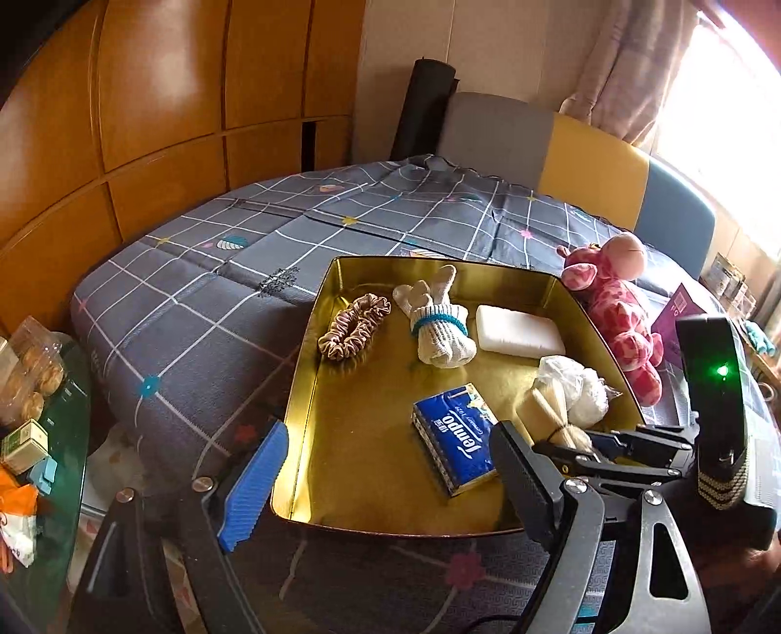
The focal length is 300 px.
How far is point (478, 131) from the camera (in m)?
0.808
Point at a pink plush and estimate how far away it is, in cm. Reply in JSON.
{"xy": [617, 303], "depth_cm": 26.5}
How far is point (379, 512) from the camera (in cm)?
18.0
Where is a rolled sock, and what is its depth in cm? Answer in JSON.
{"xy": [439, 326], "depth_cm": 24.9}
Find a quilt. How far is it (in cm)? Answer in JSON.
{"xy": [195, 303], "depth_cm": 31.7}
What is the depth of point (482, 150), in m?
0.834
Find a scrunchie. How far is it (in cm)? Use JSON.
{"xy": [353, 326], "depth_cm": 29.4}
